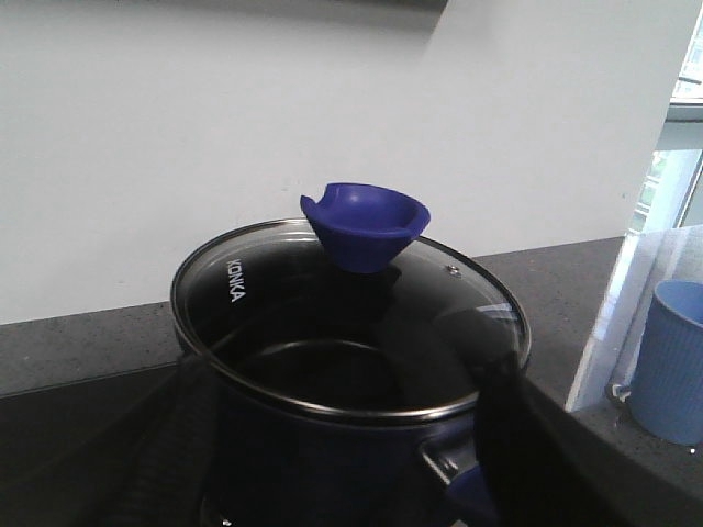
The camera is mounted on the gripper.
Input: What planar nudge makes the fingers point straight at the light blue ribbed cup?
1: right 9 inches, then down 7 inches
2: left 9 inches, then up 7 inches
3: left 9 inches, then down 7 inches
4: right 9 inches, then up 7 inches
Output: 1
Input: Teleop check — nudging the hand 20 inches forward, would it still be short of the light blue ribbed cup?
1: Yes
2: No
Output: 2
